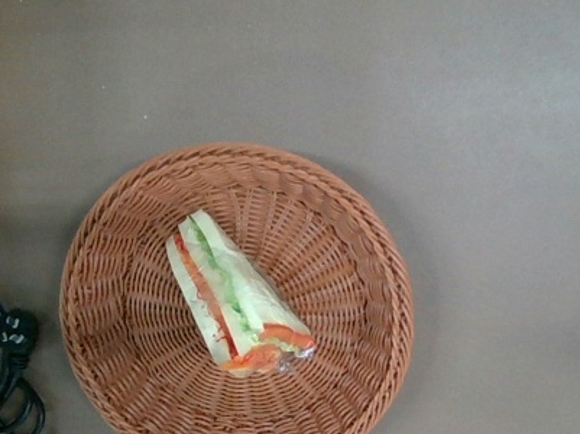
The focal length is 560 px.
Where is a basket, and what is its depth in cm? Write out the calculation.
Position in the image: (297, 219)
Endpoints: (61, 312), (411, 312)
Apparent size = 411 - 61 = 350 px
Real size ~ 29.0 cm
Depth = focal length * real size / apparent size = 560 * 29.0 / 350 = 46.4 cm
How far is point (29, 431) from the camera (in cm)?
55.5
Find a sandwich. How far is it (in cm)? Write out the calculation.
Position in the image: (250, 332)
Endpoints: (198, 329), (261, 275)
Apparent size = sqrt((261 - 198)**2 + (329 - 275)**2) = 83 px
Real size ~ 6.3 cm
Depth = focal length * real size / apparent size = 560 * 6.3 / 83 = 42.5 cm
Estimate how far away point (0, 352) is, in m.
0.540
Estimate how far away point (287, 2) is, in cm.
45.7
